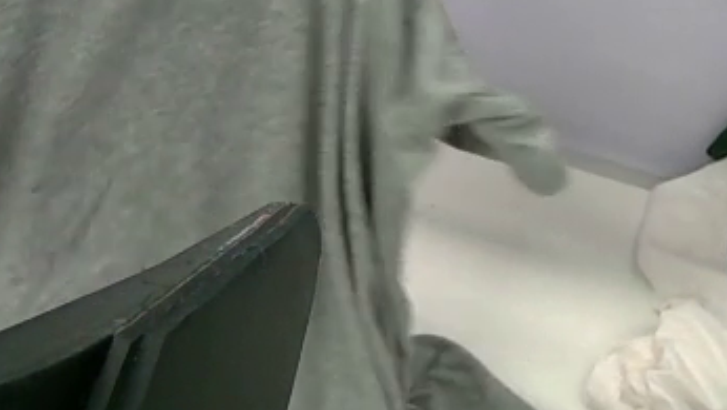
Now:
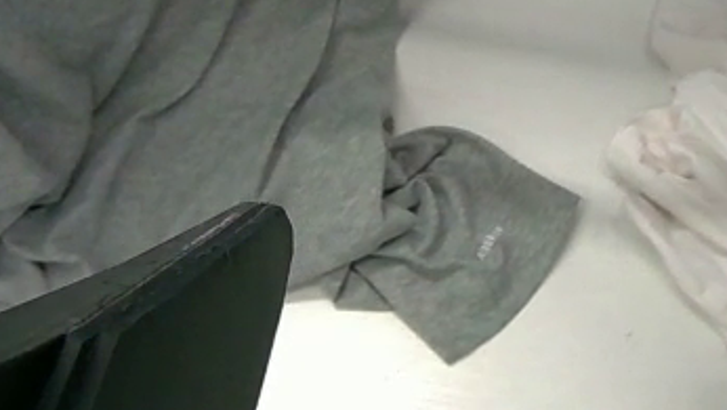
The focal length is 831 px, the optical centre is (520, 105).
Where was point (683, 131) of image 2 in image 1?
[665, 371]
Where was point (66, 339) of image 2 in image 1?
on the gripper
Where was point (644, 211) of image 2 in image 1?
out of view
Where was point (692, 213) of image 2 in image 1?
out of view
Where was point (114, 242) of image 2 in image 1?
out of view
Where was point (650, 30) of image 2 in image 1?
[637, 242]
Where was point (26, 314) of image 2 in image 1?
on the gripper
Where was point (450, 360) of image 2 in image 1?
out of view
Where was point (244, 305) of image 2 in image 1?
on the gripper
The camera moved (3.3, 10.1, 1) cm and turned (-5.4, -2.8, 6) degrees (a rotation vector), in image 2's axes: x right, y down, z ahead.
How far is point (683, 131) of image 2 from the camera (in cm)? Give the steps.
Match in image 1: (665, 371)
Lens distortion: small
Without the rotation = (665, 371) rotated by (5.4, 2.8, -6) degrees = (726, 271)
Disparity in y = 271 - 131 = 140 px
Pixels from centre = 271 - 105 = 166 px
Depth = (focal length * move down - pixels from centre * move ahead) / disparity = (831 * 10.1 - 166 * 1) / 140 = (8393.1 - 166) / 140 = 8227.1 / 140 = 58.8 cm
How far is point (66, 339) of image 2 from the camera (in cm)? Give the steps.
Match in image 1: it moves with the camera, so can't triangulate
Estimated depth ~ 8.3 cm
